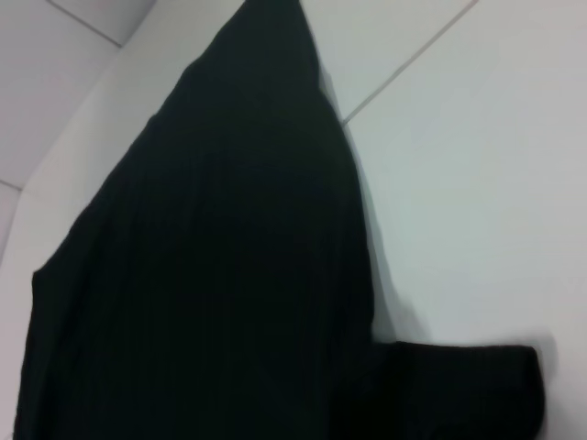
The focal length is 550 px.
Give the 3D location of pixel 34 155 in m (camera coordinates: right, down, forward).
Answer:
(-0.502, -0.128, 1.068)

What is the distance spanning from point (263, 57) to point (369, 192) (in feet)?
0.712

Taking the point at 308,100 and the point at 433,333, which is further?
the point at 308,100

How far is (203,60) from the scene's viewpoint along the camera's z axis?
1.885 feet

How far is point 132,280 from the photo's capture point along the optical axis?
49.2 centimetres

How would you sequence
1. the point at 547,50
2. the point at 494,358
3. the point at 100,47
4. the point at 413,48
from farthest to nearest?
1. the point at 100,47
2. the point at 413,48
3. the point at 547,50
4. the point at 494,358

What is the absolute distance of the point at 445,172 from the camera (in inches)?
10.58

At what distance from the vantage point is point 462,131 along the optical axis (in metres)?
0.271

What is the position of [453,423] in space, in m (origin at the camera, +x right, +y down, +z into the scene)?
(0.058, 0.075, 0.209)

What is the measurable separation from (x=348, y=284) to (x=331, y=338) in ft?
0.094

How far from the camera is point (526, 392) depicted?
0.195m

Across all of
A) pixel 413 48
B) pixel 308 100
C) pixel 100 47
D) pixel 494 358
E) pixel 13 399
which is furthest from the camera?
pixel 100 47

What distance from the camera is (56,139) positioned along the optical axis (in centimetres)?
104.7

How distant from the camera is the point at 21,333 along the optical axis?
0.739m

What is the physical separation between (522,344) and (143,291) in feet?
1.100

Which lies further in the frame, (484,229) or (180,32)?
(180,32)

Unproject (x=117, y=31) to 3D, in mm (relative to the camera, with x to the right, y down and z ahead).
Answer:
(-291, -309, 905)

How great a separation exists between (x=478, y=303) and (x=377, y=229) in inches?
3.00

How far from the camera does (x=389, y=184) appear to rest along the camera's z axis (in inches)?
11.66

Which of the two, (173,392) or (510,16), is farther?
(173,392)

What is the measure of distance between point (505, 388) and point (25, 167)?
1086mm

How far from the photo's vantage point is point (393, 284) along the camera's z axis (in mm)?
266

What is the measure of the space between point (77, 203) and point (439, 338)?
65.3cm
